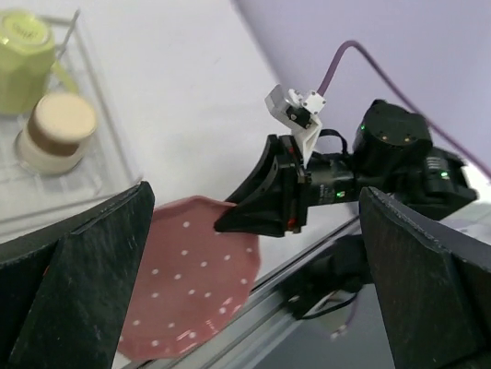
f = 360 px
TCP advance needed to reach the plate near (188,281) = 6.7 cm
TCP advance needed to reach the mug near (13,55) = 23.1 cm
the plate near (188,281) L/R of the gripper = left
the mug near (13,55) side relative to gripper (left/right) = left
